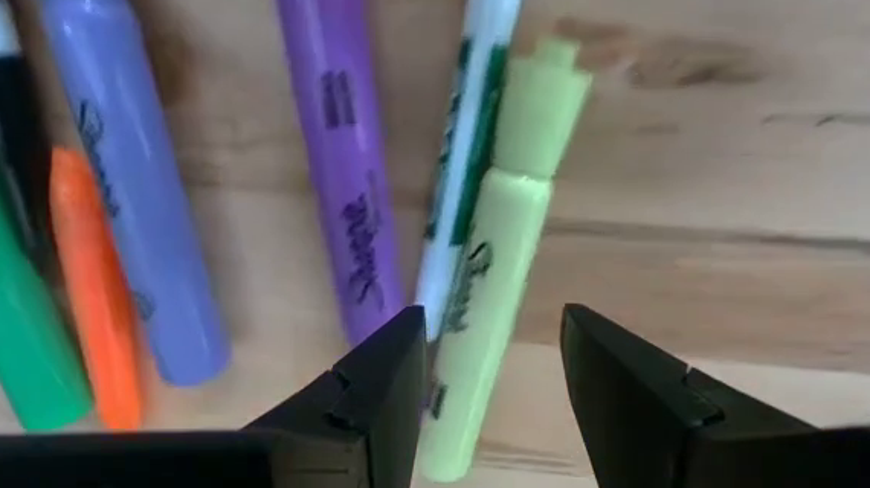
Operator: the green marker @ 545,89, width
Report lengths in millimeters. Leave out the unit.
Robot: 16
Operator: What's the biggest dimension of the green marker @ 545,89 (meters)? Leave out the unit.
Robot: 0.124
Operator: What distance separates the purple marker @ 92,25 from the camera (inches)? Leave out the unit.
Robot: 4.0
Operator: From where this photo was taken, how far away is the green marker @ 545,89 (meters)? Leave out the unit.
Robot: 0.107
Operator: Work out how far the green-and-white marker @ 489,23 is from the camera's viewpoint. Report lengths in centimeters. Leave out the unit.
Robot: 10.6
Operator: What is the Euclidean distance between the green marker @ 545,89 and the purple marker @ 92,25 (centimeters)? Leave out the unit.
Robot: 9.5
